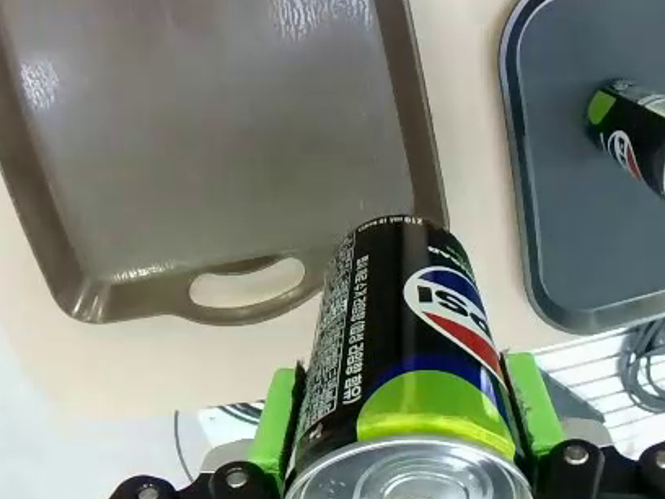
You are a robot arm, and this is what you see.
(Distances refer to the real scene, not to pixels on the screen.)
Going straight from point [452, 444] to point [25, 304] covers 0.437 m.
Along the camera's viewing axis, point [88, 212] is 0.399 m out.
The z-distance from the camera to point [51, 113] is 0.366 m.
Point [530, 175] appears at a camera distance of 0.378 m.
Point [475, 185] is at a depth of 0.383 m.
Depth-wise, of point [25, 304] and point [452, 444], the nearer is point [452, 444].
